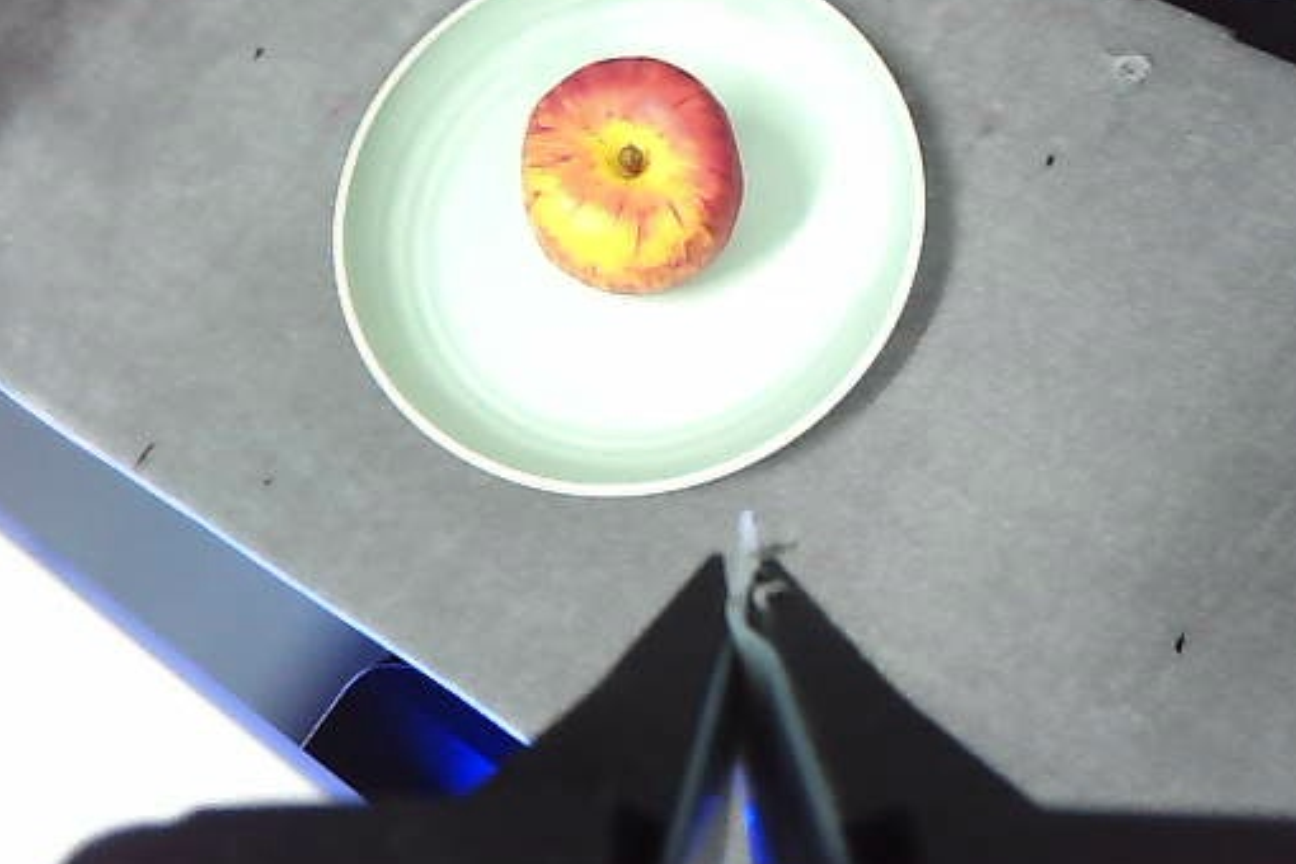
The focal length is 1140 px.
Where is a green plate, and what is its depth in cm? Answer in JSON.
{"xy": [524, 372], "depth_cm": 39.2}
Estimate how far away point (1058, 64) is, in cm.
41.1
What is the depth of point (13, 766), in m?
0.37
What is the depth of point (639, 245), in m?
0.34
